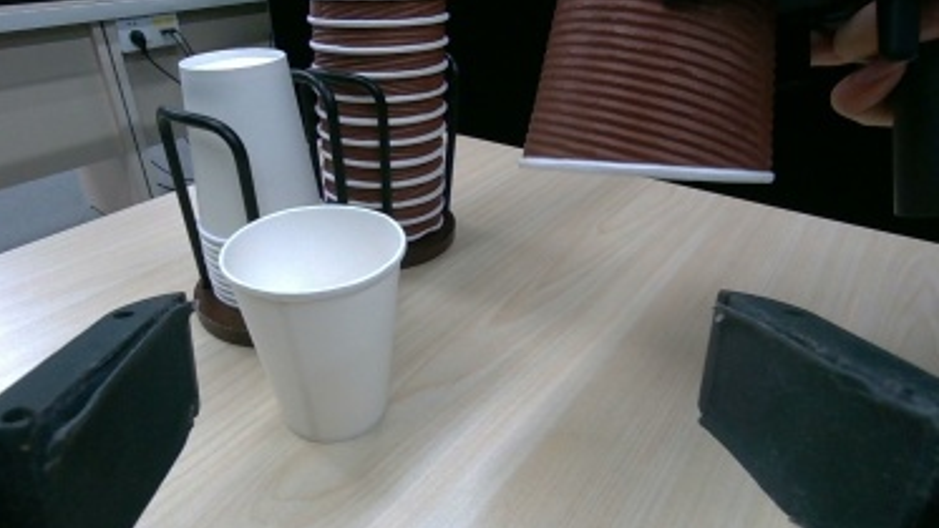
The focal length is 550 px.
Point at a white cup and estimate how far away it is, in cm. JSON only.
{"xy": [310, 262], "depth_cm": 26.0}
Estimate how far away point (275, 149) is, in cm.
28.3
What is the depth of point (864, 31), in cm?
19.7
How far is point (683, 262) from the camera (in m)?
0.377
